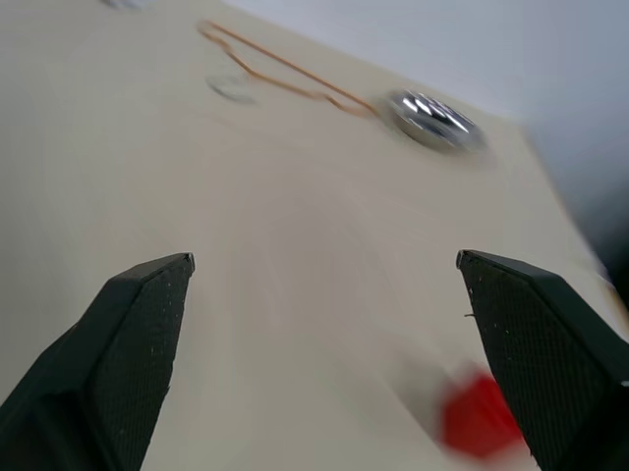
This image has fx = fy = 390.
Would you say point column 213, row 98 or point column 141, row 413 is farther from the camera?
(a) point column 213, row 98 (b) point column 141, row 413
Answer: a
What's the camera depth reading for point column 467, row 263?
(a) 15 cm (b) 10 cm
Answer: b
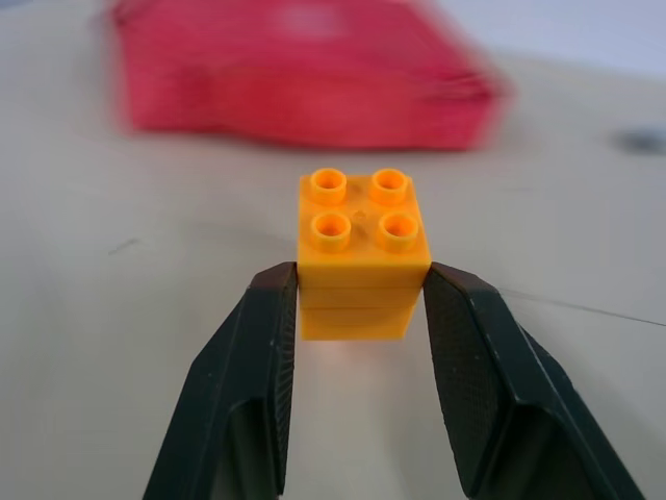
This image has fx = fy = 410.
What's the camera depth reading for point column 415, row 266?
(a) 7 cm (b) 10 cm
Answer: b
